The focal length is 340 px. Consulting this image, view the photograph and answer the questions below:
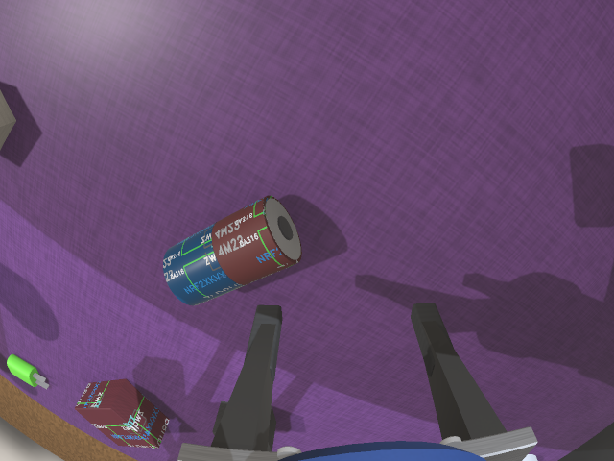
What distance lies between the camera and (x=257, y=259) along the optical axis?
0.465 feet

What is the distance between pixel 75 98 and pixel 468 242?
0.735 ft

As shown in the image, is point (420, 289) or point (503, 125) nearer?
point (503, 125)

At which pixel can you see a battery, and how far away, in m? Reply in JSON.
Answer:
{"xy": [233, 253], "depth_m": 0.142}

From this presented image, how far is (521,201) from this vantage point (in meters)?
0.152

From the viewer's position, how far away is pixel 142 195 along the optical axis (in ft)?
0.556

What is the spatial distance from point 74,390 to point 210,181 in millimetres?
312

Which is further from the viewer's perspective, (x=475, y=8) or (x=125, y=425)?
(x=125, y=425)

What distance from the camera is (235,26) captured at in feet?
0.418

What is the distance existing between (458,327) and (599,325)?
13.0 cm

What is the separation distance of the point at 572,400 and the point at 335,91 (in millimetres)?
348

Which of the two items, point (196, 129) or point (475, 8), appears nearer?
point (475, 8)

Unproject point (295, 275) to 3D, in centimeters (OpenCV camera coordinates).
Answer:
(-0.6, 2.4, 18.4)

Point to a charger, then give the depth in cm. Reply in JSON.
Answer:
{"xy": [26, 372], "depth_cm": 26.7}

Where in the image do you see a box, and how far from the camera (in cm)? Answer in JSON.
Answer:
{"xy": [123, 414], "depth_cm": 23.3}

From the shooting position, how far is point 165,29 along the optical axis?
12.9 cm

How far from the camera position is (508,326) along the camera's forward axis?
191 millimetres

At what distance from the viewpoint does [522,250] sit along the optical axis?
0.540 feet

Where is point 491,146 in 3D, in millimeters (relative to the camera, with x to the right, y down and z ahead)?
(86, -40, 141)

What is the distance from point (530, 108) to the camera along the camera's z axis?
0.130m
